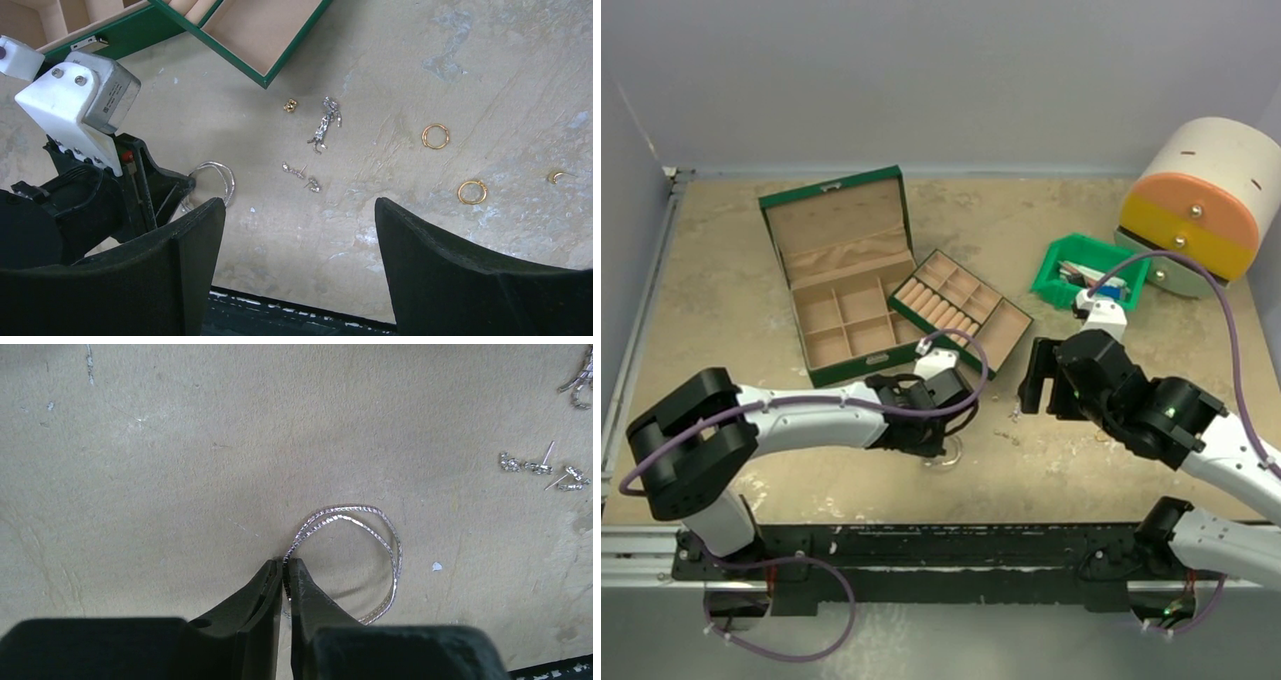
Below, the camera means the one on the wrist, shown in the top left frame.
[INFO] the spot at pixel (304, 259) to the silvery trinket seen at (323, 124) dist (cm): 13.8
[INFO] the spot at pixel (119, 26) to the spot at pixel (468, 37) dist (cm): 31.3
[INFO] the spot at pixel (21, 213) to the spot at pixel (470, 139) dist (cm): 32.4
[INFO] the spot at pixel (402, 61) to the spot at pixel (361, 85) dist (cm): 4.1
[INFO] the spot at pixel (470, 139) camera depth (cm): 26.1
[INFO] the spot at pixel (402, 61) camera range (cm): 26.8
